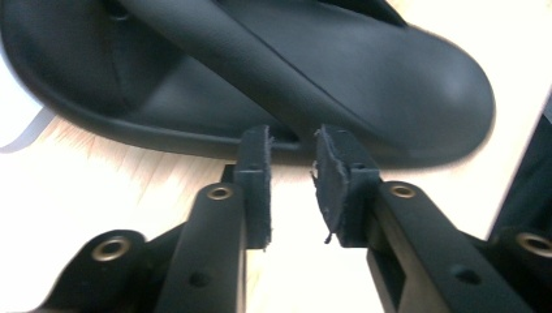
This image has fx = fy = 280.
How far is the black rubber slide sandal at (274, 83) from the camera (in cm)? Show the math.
True size ≈ 30.6 cm
Edges: (26, 83), (488, 83)
Size in the image = 488 - 26 = 462 px
Depth = focal length · true size / size in the image = 280 · 30.6 / 462 = 18.5 cm
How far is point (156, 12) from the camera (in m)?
0.117
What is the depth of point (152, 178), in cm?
18.0
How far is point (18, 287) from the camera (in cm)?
16.2
